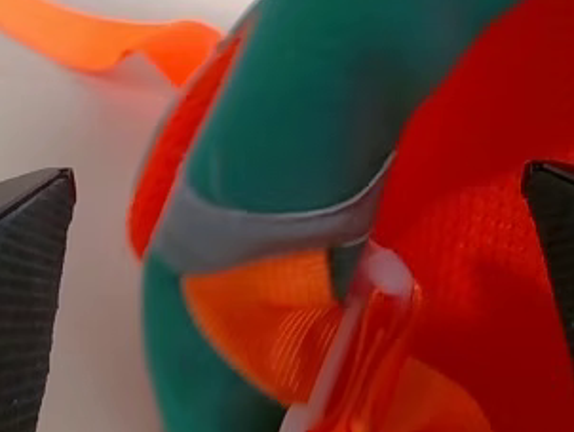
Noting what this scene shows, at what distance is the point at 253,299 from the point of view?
100 millimetres

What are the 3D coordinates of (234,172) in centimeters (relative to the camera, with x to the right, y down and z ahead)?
(-0.7, -0.6, 9.6)

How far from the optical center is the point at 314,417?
0.103m

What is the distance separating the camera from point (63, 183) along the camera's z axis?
0.327 ft

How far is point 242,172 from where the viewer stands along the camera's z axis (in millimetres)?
96

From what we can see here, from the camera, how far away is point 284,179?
0.096 metres

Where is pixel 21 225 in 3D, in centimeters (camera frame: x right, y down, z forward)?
(-2.9, 0.1, 8.1)

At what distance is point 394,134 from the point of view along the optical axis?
3.89 inches

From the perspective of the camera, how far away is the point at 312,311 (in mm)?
100

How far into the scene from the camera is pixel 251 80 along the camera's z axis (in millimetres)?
90

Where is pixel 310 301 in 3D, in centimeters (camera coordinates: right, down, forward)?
(0.3, 1.1, 9.9)

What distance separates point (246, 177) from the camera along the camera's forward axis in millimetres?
96
